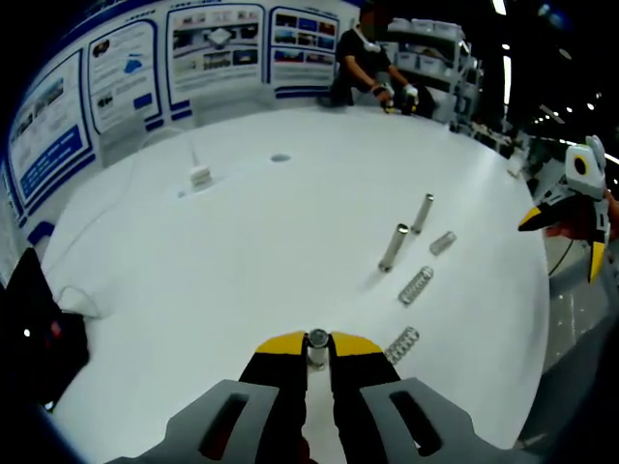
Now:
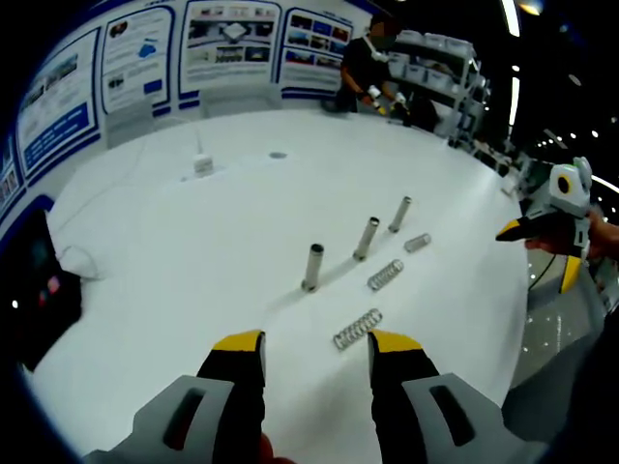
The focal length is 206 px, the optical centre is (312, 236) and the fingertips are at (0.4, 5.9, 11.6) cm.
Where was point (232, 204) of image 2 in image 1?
[236, 218]
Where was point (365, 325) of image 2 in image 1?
[401, 347]
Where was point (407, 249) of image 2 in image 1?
[433, 252]
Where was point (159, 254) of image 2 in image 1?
[161, 284]
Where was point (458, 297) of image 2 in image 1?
[489, 298]
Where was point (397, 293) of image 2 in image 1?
[429, 304]
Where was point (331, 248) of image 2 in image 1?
[353, 261]
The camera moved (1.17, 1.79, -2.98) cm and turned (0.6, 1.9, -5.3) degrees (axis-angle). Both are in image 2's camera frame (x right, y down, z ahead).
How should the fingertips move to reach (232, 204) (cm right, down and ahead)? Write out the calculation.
Match in image 1: (236, 218)
Lens distortion: small
With the camera's turn undone = (236, 218) rotated by (-0.6, -1.9, 5.3) degrees = (230, 213)
Parallax in y = 213 - 204 = 9 px, too small to triangulate
Estimated depth ≈ 28.5 cm
Right of the camera ≈ -11.9 cm
Down from the camera ≈ -4.8 cm
Offset = (right, down, depth) - fingertips = (-11.9, -4.8, 28.5) - (0.4, 5.9, 11.6) = (-12.3, -10.7, 16.9) cm
Between the fingers? no
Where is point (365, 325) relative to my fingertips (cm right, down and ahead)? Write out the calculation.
Match in image 1: (401, 347)
Lens distortion: too large to triangulate
Estimated depth ≈ 17.2 cm
Right of the camera ≈ 4.8 cm
Down from the camera ≈ 8.1 cm
Offset = (right, down, depth) - fingertips = (4.8, 8.1, 17.2) - (0.4, 5.9, 11.6) = (4.4, 2.2, 5.6) cm
Between the fingers? no
